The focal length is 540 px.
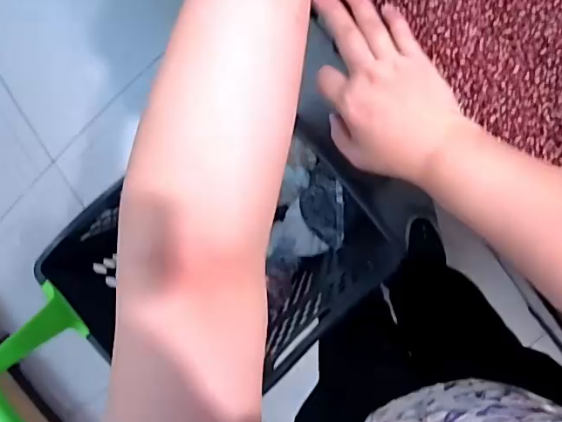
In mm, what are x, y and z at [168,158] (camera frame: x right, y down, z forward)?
(-59, -27, 277)

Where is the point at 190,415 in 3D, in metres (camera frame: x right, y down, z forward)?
(-0.044, 0.096, 0.237)

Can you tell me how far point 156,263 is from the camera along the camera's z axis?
0.905 feet

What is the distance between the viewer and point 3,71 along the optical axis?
1.48 m

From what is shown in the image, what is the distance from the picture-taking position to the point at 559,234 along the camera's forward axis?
313 mm

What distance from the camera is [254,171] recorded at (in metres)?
0.29

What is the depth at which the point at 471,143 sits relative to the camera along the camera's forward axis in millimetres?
365

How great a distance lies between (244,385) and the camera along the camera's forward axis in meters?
0.28

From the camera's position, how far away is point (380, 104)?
376 millimetres

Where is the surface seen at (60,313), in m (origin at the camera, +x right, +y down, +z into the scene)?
(-0.326, 0.153, 0.736)

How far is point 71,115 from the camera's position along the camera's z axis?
1410 mm

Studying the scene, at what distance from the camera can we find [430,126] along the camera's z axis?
370 mm
